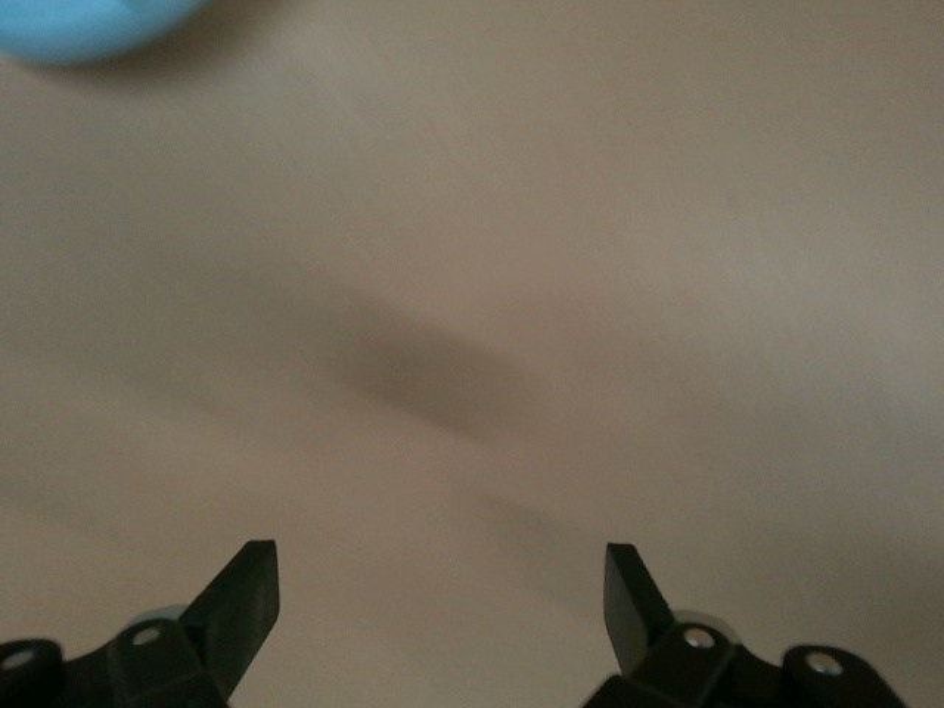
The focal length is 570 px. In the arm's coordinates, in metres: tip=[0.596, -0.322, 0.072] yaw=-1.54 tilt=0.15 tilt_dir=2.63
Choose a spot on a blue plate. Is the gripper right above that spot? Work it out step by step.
Blue plate: at (40, 30)
Where the gripper would land: (466, 468)
Error right in the image ≈ -0.139 m
Error up in the image ≈ 0.167 m
Image right, in the arm's axes = (cos(yaw), sin(yaw)) = (cos(-1.54), sin(-1.54)) = (0.031, -1.000)
Image up, in the arm's axes = (-sin(yaw), cos(yaw)) = (1.000, 0.031)
Move = error right · image right + error up · image up = -0.139 · (0.031, -1.000) + 0.167 · (1.000, 0.031) = (0.163, 0.144) m
Target = tip + move = (0.596, -0.322) + (0.163, 0.144) = (0.759, -0.178) m
Distance to move = √(0.163² + 0.144²) = 0.217 m
Lined up (within 0.02 m)? 0.217 ≥ 0.02, so no
